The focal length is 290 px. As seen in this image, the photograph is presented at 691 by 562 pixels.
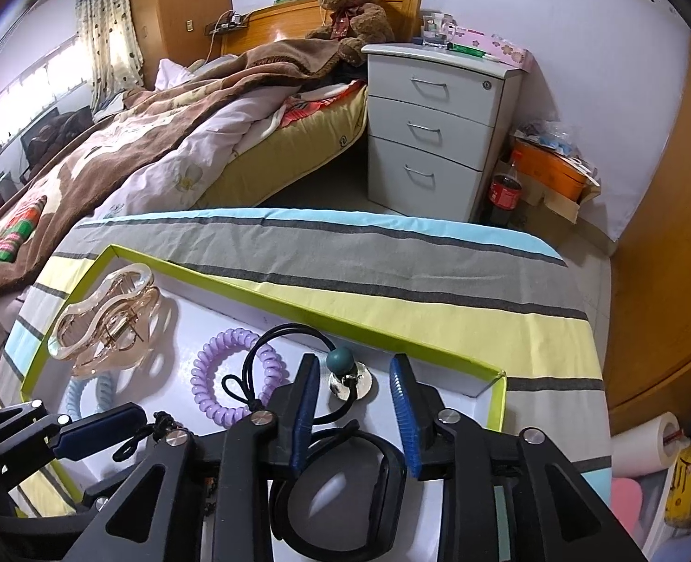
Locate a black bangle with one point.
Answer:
[340,499]

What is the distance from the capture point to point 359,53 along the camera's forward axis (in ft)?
2.144

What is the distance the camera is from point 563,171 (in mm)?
676

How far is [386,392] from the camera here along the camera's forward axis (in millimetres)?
132

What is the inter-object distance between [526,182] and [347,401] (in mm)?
963

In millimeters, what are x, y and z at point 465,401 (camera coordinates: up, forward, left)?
(-60, 125, -60)

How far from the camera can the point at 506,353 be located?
141 millimetres

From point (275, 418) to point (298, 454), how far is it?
0.046ft

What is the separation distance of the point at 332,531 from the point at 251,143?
70.9cm

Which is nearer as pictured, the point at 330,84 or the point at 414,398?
the point at 414,398

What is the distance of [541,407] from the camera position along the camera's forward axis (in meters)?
0.118

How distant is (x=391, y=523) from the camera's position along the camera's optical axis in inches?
3.12

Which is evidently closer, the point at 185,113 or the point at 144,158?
the point at 144,158

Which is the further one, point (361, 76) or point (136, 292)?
point (361, 76)

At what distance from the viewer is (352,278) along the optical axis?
178mm

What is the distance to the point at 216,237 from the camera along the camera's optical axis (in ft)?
0.684

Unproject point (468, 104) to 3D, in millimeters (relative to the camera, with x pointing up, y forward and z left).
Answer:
(448, 573, -305)

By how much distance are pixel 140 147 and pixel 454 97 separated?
2.705 ft
